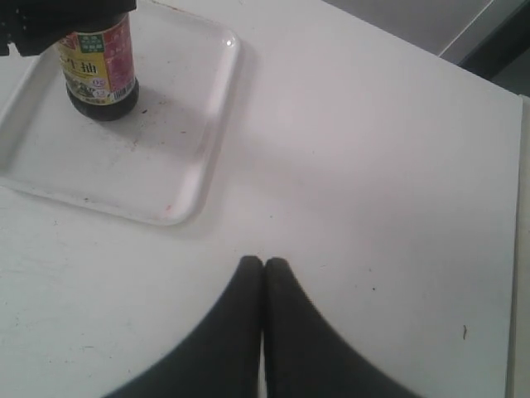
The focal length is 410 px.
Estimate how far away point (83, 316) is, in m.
0.353
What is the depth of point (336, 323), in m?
0.402
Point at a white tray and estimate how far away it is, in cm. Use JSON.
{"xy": [137, 167], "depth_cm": 41.5}
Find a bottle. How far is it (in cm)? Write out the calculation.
Pixel: (96, 53)
Endpoints: (66, 80), (132, 63)
Span in the image = sqrt((132 - 66)^2 + (80 - 63)^2) = 68 px
True span: about 5.9 cm
Depth = focal length * true span / span in the image = 410 * 5.9 / 68 = 35.6 cm
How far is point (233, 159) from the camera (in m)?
0.447
